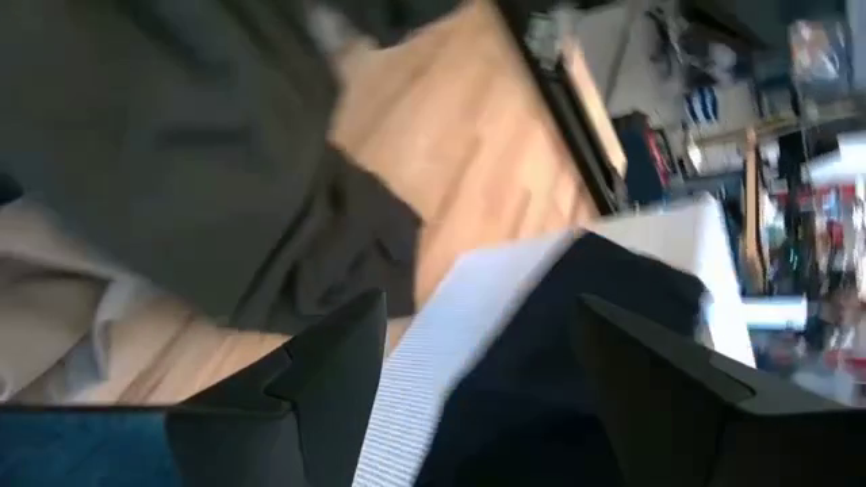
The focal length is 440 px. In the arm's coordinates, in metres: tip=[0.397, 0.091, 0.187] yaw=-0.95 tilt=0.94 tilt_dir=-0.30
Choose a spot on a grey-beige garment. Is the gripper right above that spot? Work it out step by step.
Grey-beige garment: pixel (68, 292)
Going straight down, the gripper lands at: (183, 313)
Error right in the image ≈ -0.053 m
Error up in the image ≈ 0.010 m
Image right, in the arm's axes = (cos(yaw), sin(yaw)) = (cos(-0.95), sin(-0.95)) = (0.582, -0.813)
Image up, in the arm's axes = (-sin(yaw), cos(yaw)) = (0.813, 0.582)
Move = error right * image right + error up * image up = -0.053 * (0.582, -0.813) + 0.010 * (0.813, 0.582) = (-0.023, 0.049) m
Target = tip + move = (0.397, 0.091) + (-0.023, 0.049) = (0.374, 0.140) m
Distance to move = sqrt((-0.023)^2 + 0.049^2) = 0.054 m
Lined up (within 0.02 m)? 0.054 >= 0.02, so no
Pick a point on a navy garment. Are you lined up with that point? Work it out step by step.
Navy garment: pixel (521, 437)
Going straight down, the gripper lands at: (183, 313)
Error right in the image ≈ 0.111 m
Error up in the image ≈ -0.060 m
Image right, in the arm's axes = (cos(yaw), sin(yaw)) = (cos(-0.95), sin(-0.95)) = (0.582, -0.813)
Image up, in the arm's axes = (-sin(yaw), cos(yaw)) = (0.813, 0.582)
Move = error right * image right + error up * image up = 0.111 * (0.582, -0.813) + (-0.060) * (0.813, 0.582) = (0.016, -0.125) m
Target = tip + move = (0.397, 0.091) + (0.016, -0.125) = (0.413, -0.034) m
Distance to move = sqrt(0.016^2 + (-0.125)^2) = 0.126 m
Lined up (within 0.02 m)? 0.126 >= 0.02, so no
